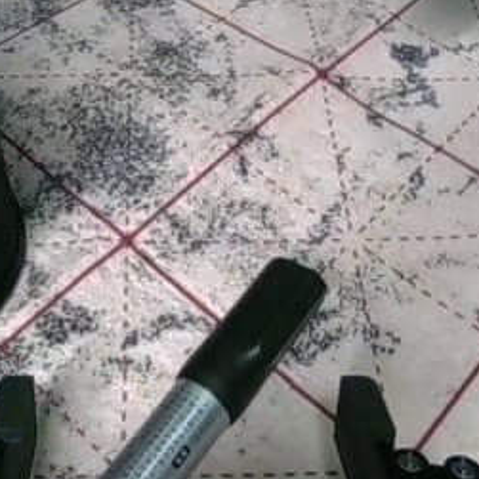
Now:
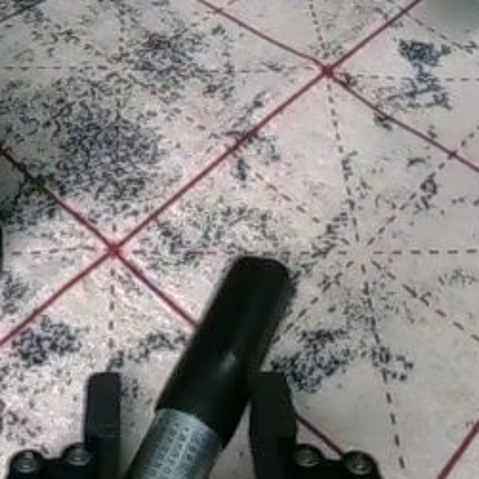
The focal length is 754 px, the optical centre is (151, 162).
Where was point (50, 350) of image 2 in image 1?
[71, 330]
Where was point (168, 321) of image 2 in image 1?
[177, 303]
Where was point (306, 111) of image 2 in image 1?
[303, 111]
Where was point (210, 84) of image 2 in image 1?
[214, 88]
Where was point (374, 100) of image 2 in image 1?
[367, 99]
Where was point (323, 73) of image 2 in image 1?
[319, 76]
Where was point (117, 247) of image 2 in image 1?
[130, 237]
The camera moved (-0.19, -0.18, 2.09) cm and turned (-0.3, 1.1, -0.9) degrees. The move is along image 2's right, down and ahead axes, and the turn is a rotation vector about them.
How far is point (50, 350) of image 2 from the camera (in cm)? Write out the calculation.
In image 1: (71, 330)
Lens distortion: small
Corrected for the turn = (71, 330) rotated by (0.3, -1.1, 0.9) degrees = (54, 325)
Disparity in y = 325 − 350 = -25 px
Pixels from centre = 325 − 162 = 163 px
Depth = (focal length × move down − pixels from centre × move ahead) / disparity = (754 × (-0.18) − 163 × 2.09) / (-25) = (-135.72 − 340.67) / (-25) = -476.39 / (-25) = 19.1 cm
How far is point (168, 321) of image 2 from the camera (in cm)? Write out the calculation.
In image 1: (177, 303)
Lens distortion: small
Corrected for the turn = (177, 303) rotated by (0.3, -1.1, 0.9) degrees = (160, 299)
Disparity in y = 299 − 321 = -22 px
Pixels from centre = 299 − 162 = 137 px
Depth = (focal length × move down − pixels from centre × move ahead) / disparity = (754 × (-0.18) − 137 × 2.09) / (-22) = (-135.72 − 286.33) / (-22) = -422.05 / (-22) = 19.2 cm
